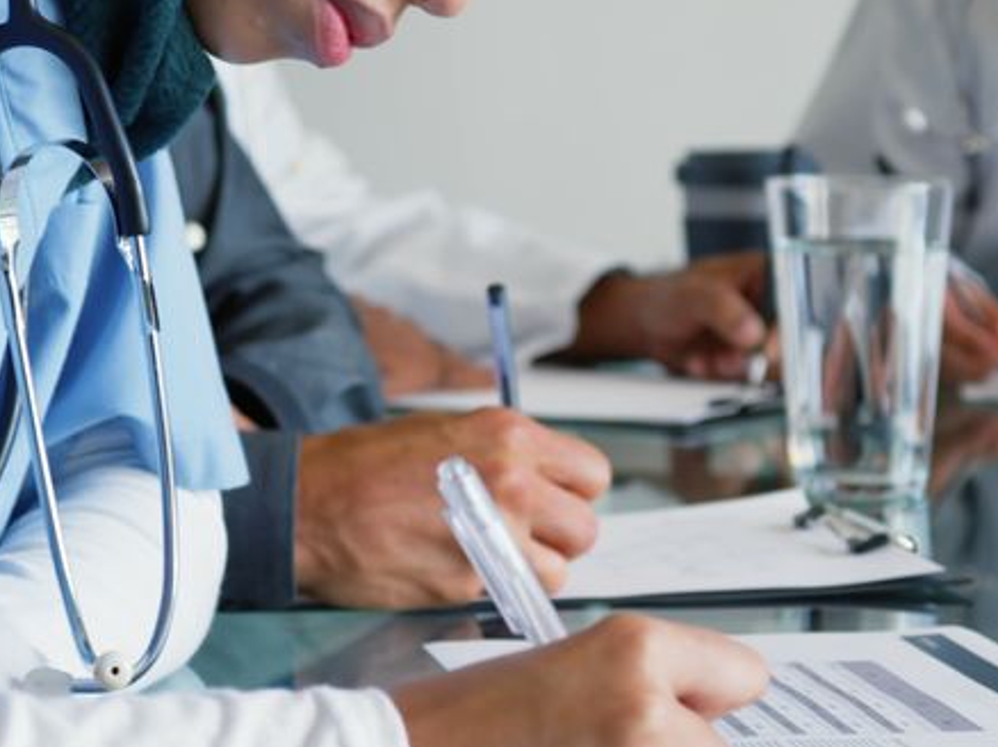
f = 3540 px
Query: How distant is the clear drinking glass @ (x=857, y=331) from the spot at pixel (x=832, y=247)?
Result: Best guess: 0.04m.
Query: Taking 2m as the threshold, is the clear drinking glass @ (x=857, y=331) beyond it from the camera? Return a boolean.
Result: False
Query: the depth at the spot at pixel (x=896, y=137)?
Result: Looks like 2.49m.
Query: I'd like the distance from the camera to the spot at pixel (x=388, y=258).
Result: 2.12m or so.
